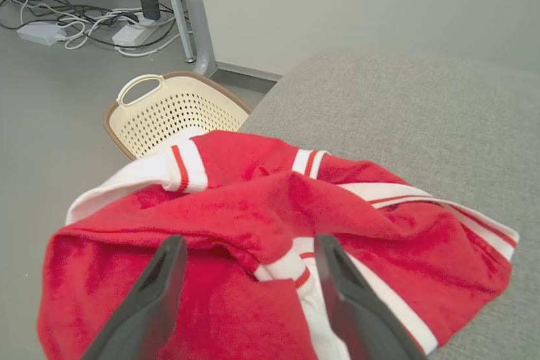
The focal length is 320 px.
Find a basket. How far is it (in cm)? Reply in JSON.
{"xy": [188, 107], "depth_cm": 75.4}
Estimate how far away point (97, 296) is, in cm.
10.9
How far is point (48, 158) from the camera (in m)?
0.896
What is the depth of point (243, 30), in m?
0.761
